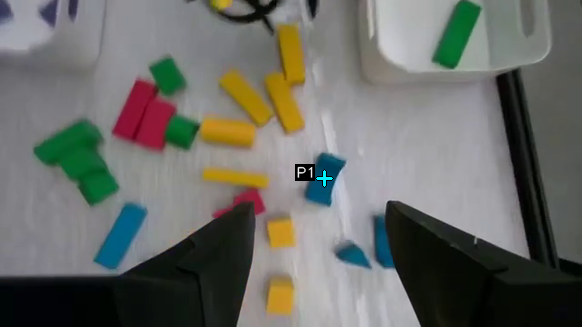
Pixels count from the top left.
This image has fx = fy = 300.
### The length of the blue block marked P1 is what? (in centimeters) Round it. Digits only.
6

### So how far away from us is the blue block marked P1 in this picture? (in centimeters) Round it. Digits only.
37

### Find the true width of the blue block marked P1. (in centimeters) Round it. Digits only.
3

